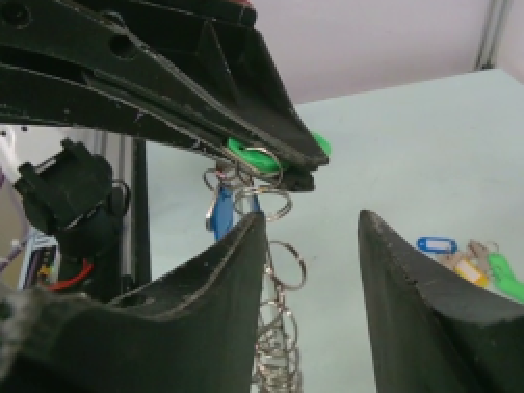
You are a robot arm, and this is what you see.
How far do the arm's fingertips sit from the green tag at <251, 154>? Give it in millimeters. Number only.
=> 33
